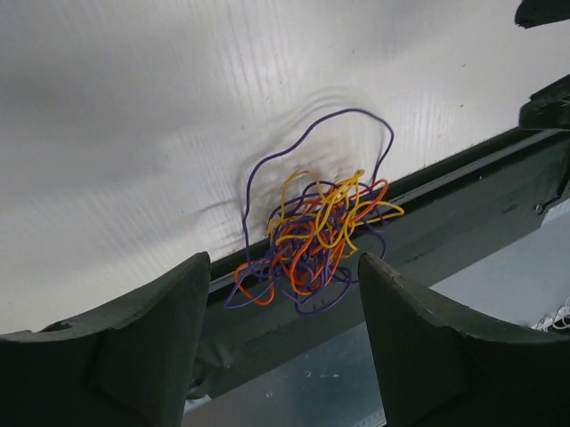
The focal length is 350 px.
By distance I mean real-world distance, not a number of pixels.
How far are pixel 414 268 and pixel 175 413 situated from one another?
280 millimetres

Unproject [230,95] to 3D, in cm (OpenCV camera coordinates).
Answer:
(-2.4, -6.0, 16.3)

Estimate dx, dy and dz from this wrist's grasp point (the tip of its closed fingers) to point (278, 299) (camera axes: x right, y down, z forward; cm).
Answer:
(-0.1, 4.2, 12.6)

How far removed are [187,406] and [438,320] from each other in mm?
310

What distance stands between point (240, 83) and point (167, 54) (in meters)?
0.034

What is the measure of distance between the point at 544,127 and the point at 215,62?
132 mm

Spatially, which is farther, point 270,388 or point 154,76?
point 270,388

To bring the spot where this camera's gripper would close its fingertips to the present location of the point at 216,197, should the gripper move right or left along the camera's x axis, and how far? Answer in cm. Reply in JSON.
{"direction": "left", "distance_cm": 3.5}

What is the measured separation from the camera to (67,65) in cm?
13.0

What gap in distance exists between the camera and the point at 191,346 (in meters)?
0.120

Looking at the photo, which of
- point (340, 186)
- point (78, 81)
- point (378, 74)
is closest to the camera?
point (78, 81)

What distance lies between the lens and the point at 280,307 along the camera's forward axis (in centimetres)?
28.4

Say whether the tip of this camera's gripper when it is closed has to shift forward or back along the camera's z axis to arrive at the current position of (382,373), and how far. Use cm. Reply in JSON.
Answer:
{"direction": "back", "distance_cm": 3.6}

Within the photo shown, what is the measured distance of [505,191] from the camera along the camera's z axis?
1.053 feet

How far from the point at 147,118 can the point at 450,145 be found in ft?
0.685

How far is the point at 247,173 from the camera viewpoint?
19.4 cm

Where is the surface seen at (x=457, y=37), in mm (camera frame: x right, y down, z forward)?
(100, -106, 194)

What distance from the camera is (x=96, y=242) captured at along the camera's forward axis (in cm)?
18.3

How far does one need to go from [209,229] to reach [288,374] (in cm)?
22.8

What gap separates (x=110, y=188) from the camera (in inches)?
6.61

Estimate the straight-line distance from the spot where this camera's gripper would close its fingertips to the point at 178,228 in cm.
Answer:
7.7

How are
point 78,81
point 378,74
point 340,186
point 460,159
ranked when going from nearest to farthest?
point 78,81, point 378,74, point 340,186, point 460,159

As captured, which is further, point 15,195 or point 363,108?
point 363,108

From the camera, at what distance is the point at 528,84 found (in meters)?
0.247

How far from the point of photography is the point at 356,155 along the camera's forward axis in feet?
0.722

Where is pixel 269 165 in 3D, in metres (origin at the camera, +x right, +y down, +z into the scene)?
(-0.007, -0.033, 0.198)

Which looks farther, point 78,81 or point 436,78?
point 436,78
